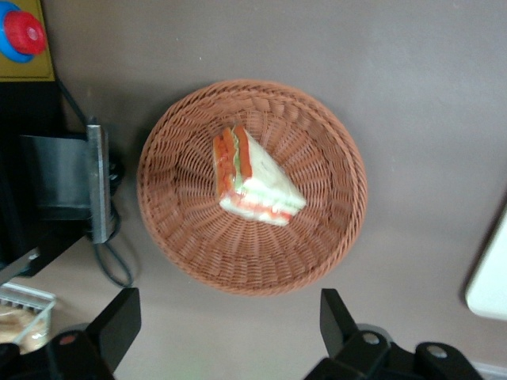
If you resized a life-size image of the sandwich to match the actual dimensions of the basket weave, would you be enlarging it?
Answer: yes
Which would take more copies to span the length of a table: the sandwich or the basket weave?
Answer: the sandwich
